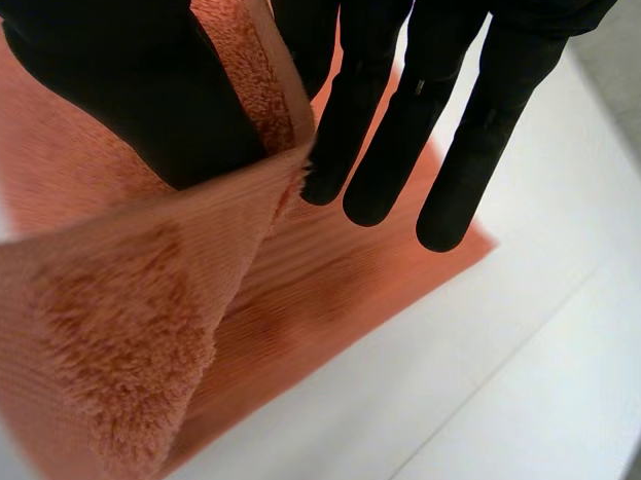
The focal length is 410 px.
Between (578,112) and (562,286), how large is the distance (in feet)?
0.891

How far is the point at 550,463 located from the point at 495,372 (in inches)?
2.88

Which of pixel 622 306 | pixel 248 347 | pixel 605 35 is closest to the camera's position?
pixel 248 347

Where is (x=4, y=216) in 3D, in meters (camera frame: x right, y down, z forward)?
(-0.122, -0.009, 0.153)

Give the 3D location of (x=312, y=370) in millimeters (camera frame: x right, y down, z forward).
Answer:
(-4, 69, 213)

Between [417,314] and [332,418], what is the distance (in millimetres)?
85

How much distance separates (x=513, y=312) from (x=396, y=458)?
14.6 cm

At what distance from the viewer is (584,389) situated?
317mm

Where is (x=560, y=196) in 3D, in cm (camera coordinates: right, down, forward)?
(23.5, -4.2, 39.7)

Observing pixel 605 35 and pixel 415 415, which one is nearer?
pixel 415 415

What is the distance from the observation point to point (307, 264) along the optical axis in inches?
9.12

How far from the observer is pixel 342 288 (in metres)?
0.237

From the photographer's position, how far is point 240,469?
18.4 cm

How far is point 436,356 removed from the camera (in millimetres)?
256

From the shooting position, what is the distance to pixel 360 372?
0.743 feet

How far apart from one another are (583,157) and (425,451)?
1.283ft

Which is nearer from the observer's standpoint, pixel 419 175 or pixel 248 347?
pixel 248 347

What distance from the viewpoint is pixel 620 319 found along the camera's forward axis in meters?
0.379

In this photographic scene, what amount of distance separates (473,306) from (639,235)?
319 millimetres

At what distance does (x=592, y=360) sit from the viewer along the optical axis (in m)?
0.334

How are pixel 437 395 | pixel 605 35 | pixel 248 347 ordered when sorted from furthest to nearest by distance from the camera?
pixel 605 35
pixel 437 395
pixel 248 347

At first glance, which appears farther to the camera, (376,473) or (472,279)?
(472,279)

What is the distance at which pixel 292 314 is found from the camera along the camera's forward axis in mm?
218
